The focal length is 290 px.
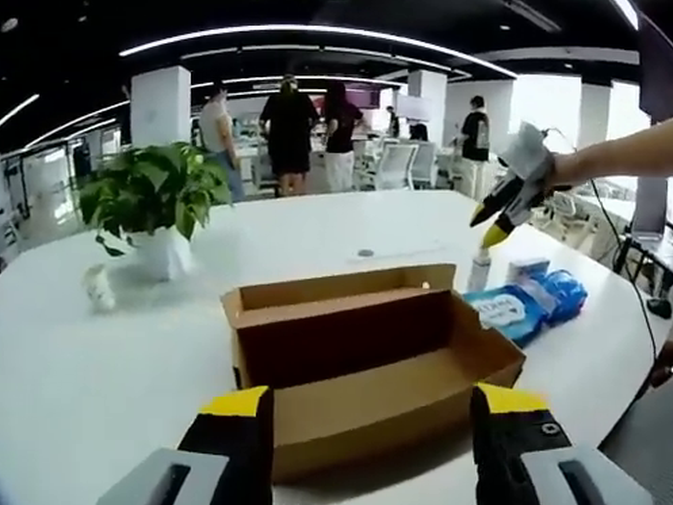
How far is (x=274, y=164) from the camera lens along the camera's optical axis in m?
2.874

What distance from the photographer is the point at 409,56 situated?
5.071m

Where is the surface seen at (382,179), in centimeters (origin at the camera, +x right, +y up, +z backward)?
(44.4, 72.6, -274.7)

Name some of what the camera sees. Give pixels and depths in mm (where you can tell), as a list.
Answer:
- blue soft pack (528,305): 406 mm
- brown cardboard shoe box (364,348): 360 mm
- potted plant (155,199): 470 mm
- small white cup (96,289)

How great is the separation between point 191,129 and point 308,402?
6.299 metres

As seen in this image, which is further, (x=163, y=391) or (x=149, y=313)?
(x=149, y=313)

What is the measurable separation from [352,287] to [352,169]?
2.688 m

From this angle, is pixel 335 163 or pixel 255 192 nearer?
pixel 335 163

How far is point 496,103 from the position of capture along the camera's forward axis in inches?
197.77

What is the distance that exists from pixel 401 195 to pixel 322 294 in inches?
32.77

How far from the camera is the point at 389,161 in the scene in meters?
2.667

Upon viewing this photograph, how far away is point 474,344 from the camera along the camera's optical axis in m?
0.325

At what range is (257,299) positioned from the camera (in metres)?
0.457

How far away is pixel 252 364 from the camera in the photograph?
318mm

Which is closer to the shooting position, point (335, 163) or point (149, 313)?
point (149, 313)

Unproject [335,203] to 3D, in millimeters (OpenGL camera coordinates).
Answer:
(-7, 186, -1084)

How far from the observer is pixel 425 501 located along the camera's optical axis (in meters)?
0.187

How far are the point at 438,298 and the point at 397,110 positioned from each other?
3.886 meters
